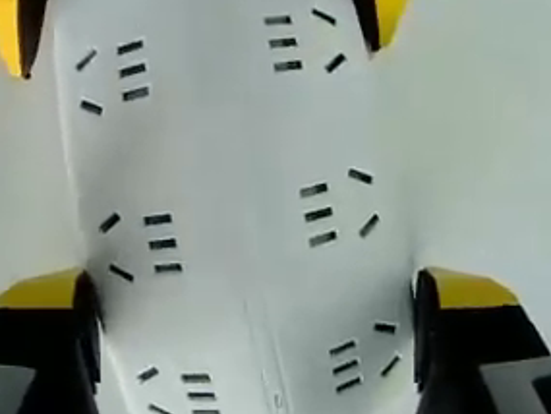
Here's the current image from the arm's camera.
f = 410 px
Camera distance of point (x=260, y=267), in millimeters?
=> The depth is 104 mm.
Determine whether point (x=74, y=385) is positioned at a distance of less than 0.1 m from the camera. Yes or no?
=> yes
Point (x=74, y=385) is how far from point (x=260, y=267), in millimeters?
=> approx 54 mm
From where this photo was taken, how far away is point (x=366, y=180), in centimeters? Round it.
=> Approximately 11 cm.
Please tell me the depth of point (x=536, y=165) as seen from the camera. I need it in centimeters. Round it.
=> I'd estimate 14 cm.
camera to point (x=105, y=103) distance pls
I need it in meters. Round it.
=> 0.10 m.
